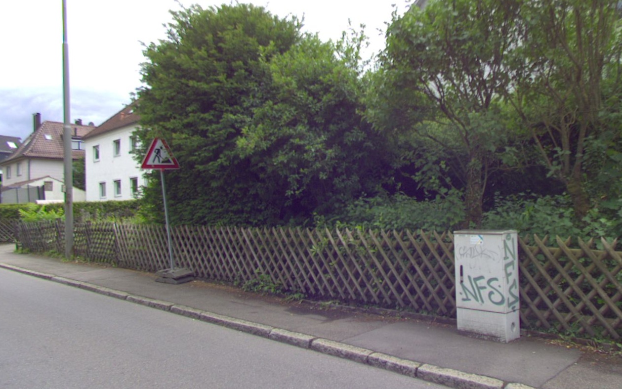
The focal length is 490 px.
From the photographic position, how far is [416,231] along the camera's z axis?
21.5 feet

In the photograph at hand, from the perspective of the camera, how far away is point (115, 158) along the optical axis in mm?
36635

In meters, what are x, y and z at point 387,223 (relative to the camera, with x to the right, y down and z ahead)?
(1.06, 0.40, 6.81)

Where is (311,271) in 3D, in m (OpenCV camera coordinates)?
(0.02, 1.15, 7.67)

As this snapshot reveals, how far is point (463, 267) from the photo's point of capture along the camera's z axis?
5222mm

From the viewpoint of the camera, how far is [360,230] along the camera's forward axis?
6864 millimetres

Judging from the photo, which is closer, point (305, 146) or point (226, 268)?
point (305, 146)

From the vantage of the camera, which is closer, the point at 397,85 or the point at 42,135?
the point at 397,85

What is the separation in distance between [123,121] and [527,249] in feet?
121

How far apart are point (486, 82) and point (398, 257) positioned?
8.51ft

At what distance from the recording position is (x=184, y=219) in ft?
34.1

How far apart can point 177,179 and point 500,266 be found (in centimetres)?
720

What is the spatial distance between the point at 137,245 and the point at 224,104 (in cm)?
433

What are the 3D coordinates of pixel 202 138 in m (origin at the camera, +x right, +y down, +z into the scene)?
(-1.86, -0.94, 8.68)

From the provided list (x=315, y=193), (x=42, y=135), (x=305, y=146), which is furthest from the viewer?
(x=42, y=135)

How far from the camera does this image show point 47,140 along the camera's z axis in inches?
2170

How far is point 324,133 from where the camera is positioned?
26.2ft

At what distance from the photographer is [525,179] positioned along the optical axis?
835 cm

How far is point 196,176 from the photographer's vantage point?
9765mm

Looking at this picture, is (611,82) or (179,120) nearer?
(611,82)

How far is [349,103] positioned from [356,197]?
1.61 m

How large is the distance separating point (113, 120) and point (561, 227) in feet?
131

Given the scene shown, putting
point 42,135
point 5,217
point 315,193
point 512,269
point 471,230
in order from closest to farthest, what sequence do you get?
point 512,269 < point 471,230 < point 315,193 < point 5,217 < point 42,135
